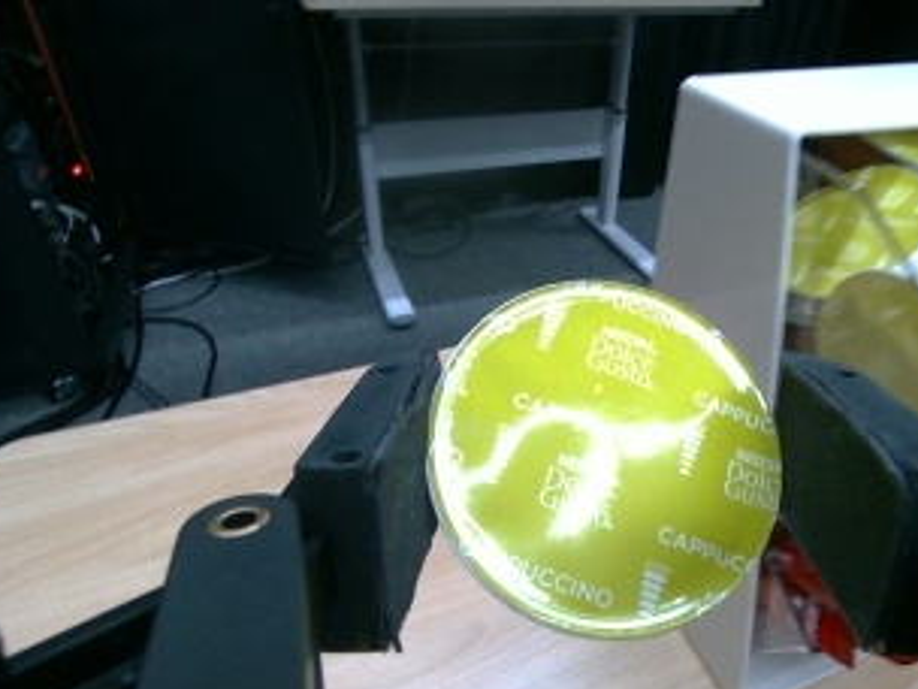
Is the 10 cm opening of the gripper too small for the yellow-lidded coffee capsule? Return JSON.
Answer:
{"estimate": false}
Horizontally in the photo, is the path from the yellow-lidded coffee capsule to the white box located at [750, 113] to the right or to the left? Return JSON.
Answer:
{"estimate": "right"}
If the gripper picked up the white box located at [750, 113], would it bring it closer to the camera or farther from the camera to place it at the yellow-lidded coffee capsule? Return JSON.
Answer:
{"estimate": "closer"}
